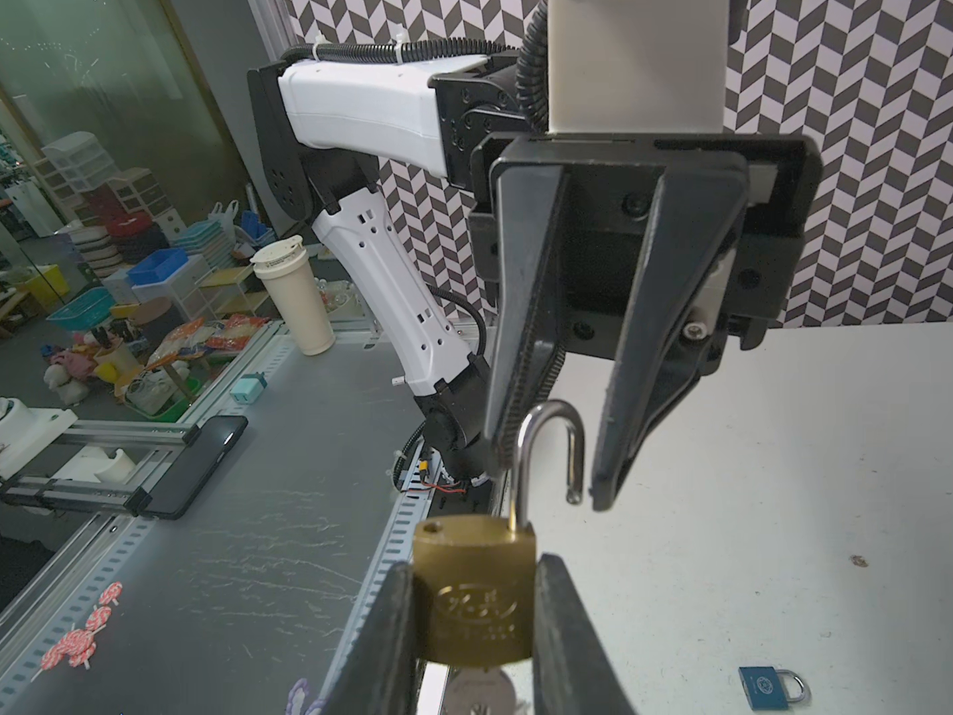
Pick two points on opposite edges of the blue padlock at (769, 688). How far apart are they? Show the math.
Real size ≈ 4.8 cm
Endpoints: (744, 688), (808, 688)
Size in pixels = 808 - 744 = 64 px
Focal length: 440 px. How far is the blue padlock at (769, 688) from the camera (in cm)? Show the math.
Depth = focal length × real size / size in pixels = 440 × 4.8 / 64 = 33.0 cm
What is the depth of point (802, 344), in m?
0.600
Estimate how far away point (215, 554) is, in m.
0.536
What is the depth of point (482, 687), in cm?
6.1
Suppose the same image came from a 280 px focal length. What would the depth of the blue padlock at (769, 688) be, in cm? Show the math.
Depth = focal length × real size / size in pixels = 280 × 4.8 / 64 = 21.0 cm
